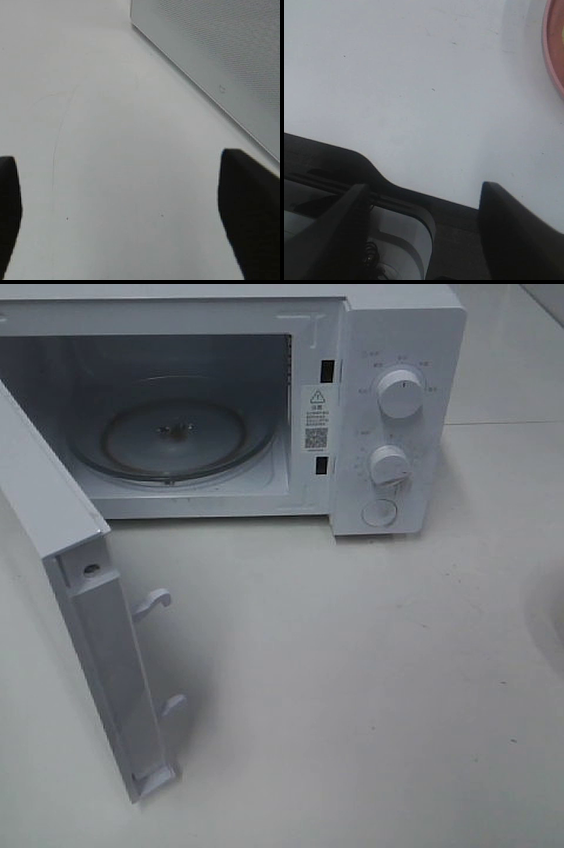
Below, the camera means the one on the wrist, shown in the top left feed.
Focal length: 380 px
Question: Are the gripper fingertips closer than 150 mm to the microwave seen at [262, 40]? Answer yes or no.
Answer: no

